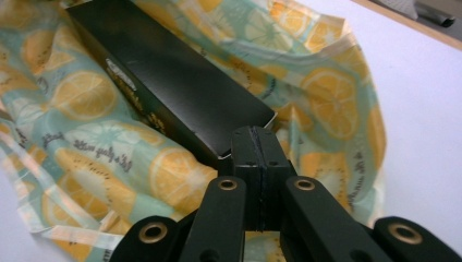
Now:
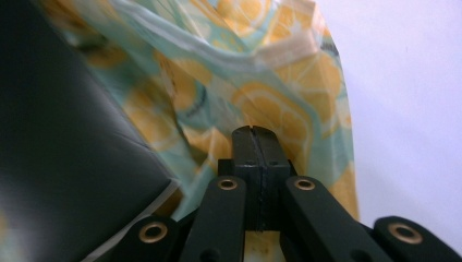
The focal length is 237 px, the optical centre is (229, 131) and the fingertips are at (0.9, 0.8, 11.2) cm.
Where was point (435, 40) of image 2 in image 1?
[410, 62]
